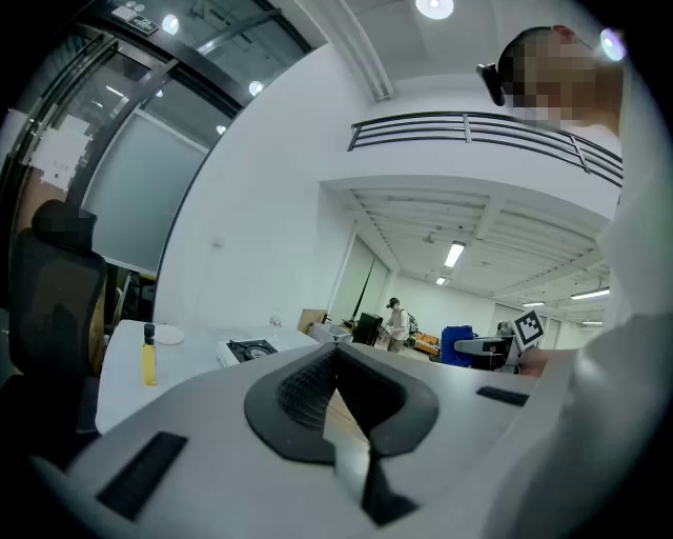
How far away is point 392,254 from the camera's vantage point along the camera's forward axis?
185.28 inches

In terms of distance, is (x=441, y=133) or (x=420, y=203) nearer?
(x=441, y=133)

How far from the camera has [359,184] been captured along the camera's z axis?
68.43 inches

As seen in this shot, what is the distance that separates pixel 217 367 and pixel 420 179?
1951 mm

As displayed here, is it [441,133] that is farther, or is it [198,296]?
[441,133]

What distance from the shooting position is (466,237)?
7.002 feet

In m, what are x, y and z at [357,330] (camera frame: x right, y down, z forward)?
(0.509, 1.396, 3.319)

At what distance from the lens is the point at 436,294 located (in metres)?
4.770

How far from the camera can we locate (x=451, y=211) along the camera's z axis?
5.956 feet

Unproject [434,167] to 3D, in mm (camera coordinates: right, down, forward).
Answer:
(914, -894, 1157)

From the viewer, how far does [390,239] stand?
12.240ft

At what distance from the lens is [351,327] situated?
11.315 feet

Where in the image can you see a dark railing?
[473,128]

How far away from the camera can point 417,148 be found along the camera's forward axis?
4.224 ft

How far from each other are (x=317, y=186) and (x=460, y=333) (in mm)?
2061

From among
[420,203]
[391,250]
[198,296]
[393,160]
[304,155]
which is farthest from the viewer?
[391,250]

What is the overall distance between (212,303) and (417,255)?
439.0cm

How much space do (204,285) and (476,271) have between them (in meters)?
5.052
